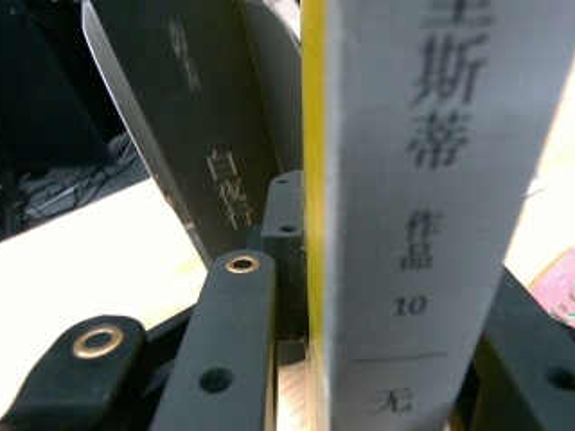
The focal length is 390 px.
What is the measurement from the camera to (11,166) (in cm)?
171.0

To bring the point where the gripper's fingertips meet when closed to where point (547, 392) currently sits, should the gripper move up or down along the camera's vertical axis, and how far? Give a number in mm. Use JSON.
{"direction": "down", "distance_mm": 20}

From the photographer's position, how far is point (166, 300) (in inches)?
10.67

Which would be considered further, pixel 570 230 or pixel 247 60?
pixel 570 230

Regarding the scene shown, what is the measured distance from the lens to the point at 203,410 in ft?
0.152

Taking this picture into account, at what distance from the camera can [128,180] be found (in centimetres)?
171.5

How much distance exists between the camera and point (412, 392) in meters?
0.057

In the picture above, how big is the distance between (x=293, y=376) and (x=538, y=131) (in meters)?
0.200

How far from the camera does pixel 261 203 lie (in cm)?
16.4

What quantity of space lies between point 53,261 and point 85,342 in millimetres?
314

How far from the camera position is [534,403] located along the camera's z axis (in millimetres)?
45

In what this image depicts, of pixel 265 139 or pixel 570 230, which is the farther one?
pixel 570 230

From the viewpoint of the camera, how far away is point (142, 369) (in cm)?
6.2

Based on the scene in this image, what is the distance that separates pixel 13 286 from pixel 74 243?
0.174ft

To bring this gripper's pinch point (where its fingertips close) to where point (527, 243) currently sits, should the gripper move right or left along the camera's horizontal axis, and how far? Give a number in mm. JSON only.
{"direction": "right", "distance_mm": 139}

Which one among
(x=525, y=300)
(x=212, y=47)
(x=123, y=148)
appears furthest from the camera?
(x=123, y=148)

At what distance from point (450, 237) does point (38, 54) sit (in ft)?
5.379

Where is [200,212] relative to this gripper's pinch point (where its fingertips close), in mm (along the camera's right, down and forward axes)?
(-50, -3, 40)

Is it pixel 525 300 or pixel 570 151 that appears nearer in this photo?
pixel 525 300

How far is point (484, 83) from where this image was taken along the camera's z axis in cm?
3.2

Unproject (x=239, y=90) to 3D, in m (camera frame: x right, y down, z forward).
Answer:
(-0.016, -0.044, 0.137)

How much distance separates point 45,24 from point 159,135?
1.547 meters

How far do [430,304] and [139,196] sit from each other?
1.224ft

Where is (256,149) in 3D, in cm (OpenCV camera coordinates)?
(-1.2, -2.5, 15.1)

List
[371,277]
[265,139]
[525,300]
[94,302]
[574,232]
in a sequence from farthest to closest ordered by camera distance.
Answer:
[94,302]
[574,232]
[265,139]
[525,300]
[371,277]

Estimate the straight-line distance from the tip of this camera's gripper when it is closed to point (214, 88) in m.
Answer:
0.064

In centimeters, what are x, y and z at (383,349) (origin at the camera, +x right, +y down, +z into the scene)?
(1.3, 1.8, 5.1)
